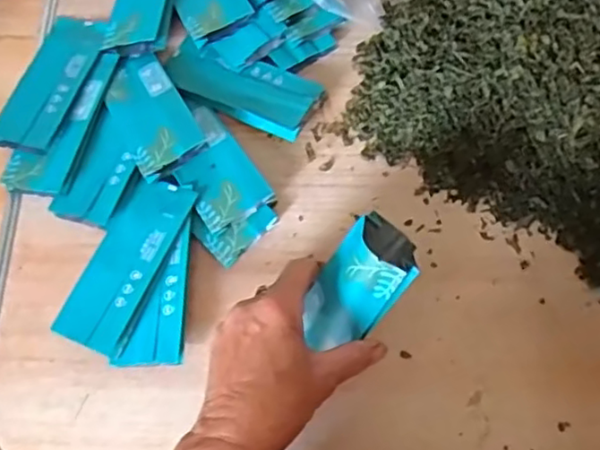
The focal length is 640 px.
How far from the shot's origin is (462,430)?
1.427 feet

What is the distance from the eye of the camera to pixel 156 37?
52.2 cm

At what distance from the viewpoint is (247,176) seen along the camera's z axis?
0.49 m

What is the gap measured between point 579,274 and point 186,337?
11.43 inches

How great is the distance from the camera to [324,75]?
536 millimetres

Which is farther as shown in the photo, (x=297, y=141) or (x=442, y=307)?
(x=297, y=141)

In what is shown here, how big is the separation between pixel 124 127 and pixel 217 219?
0.11 m

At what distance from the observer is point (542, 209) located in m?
0.48

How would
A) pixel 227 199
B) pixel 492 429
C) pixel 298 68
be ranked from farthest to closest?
pixel 298 68, pixel 227 199, pixel 492 429

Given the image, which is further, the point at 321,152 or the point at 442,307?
the point at 321,152

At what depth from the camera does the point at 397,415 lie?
0.44 meters

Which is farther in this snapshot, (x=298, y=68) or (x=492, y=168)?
(x=298, y=68)

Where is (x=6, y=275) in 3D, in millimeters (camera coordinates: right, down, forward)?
(-221, 38, 483)

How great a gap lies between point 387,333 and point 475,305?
67mm

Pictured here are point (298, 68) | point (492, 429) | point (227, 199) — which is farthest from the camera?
point (298, 68)

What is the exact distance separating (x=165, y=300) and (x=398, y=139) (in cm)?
21.7

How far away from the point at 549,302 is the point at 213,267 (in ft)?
0.81

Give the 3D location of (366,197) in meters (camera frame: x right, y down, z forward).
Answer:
(0.052, -0.021, 0.497)

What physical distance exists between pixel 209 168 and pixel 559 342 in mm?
286

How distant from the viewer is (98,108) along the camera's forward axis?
0.52 meters

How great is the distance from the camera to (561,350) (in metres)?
0.45

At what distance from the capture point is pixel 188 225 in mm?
476

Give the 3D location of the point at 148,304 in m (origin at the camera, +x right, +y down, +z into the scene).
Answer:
(-0.108, 0.056, 0.455)
